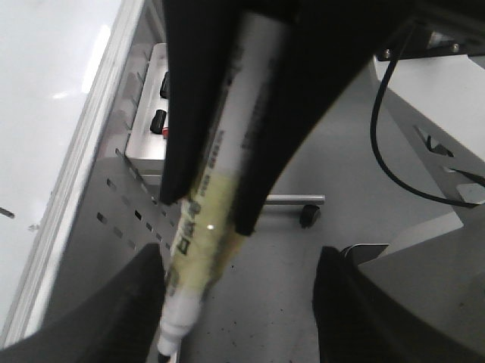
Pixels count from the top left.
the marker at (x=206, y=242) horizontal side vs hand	left
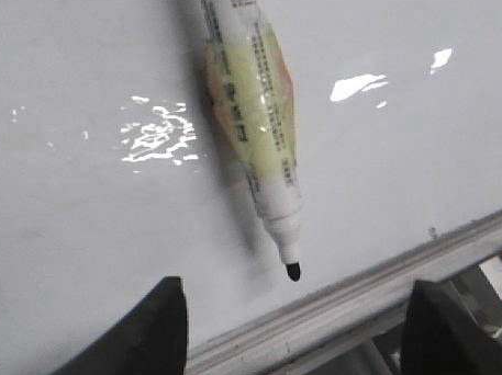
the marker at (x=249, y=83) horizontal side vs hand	left
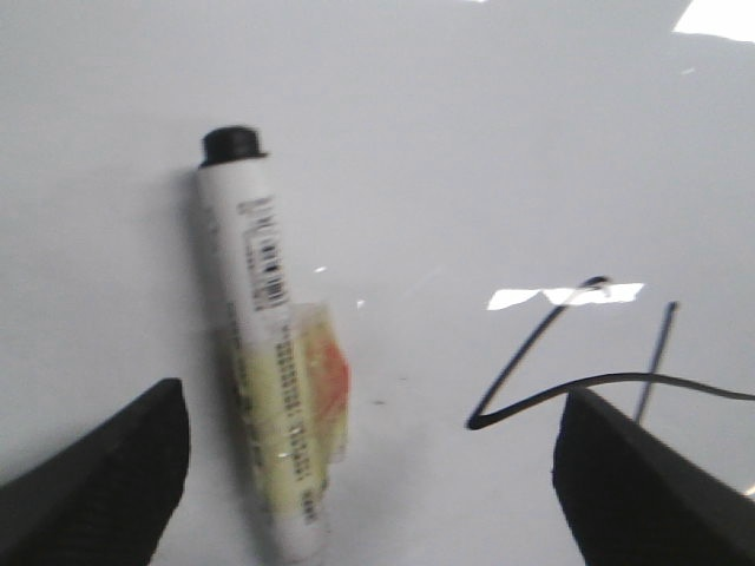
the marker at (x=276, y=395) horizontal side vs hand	left
